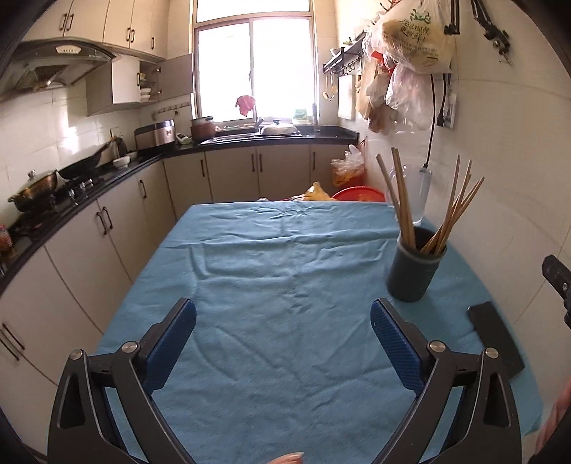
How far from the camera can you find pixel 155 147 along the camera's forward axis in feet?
4.376

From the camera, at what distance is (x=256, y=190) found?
5.126ft

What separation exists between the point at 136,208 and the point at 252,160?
2.766 feet

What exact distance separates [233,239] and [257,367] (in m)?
0.296

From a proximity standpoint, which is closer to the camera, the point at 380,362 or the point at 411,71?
the point at 380,362

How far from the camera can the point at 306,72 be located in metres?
1.581

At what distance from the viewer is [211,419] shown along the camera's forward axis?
0.168 metres

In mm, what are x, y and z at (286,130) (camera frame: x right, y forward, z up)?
(20, 1498, 802)

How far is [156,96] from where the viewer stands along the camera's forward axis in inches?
60.05

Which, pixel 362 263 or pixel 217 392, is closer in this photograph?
pixel 217 392

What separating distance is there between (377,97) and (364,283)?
89.6 centimetres

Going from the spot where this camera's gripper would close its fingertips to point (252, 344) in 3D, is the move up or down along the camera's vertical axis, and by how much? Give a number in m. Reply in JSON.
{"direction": "down", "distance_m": 0.105}

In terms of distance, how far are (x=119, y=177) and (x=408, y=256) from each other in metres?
1.327

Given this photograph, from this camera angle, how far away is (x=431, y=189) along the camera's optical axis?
0.649 m

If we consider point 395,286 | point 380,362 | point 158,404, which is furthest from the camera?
point 395,286

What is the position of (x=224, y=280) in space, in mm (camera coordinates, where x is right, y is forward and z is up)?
(-103, 366, -73)

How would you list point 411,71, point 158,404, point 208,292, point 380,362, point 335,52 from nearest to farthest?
point 158,404, point 380,362, point 208,292, point 411,71, point 335,52

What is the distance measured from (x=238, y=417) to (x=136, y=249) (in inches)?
50.34

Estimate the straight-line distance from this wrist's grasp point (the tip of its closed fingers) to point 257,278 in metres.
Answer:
0.245

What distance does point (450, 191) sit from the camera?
54.6 centimetres

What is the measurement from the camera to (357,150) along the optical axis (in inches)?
46.40

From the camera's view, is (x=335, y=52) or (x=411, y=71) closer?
(x=411, y=71)

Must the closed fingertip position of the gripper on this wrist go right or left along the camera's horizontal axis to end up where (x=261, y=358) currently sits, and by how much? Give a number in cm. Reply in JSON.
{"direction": "left", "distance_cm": 2.8}

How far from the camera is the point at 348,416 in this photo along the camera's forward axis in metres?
0.171

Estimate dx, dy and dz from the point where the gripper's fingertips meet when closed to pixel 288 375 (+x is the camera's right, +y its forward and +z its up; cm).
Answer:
(0.6, 9.3, -12.8)

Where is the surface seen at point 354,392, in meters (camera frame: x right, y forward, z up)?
(0.081, 0.197, -0.178)

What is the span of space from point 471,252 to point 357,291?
17.24 inches
